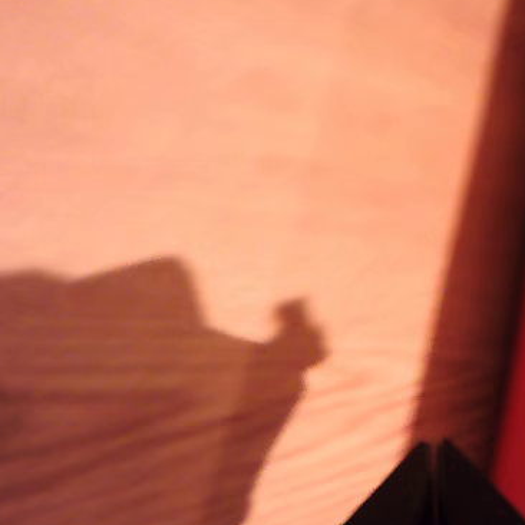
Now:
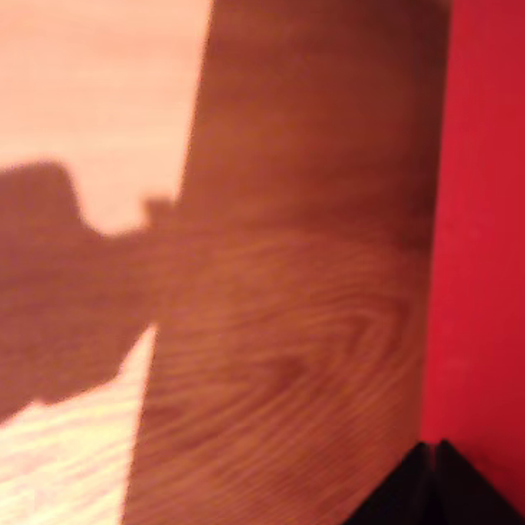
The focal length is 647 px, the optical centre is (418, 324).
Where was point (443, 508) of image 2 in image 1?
on the gripper
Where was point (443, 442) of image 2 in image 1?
on the gripper
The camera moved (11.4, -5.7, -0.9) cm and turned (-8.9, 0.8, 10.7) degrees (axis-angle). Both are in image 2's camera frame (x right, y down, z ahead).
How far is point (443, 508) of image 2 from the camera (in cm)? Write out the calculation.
Same point in image 1: it moves with the camera, so can't triangulate
Estimated depth ≈ 10.7 cm
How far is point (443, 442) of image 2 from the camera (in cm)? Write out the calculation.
Same point in image 1: it moves with the camera, so can't triangulate
Estimated depth ≈ 12.8 cm
